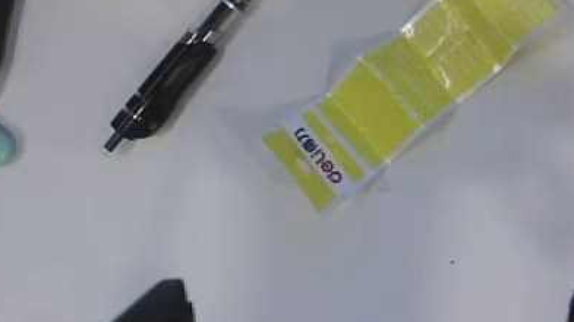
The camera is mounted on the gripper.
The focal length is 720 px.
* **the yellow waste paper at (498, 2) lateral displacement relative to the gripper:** 2 in right
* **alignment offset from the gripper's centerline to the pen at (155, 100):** 3 in left / 1 in down
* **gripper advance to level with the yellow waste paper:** 6 in
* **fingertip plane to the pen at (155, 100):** 7 in
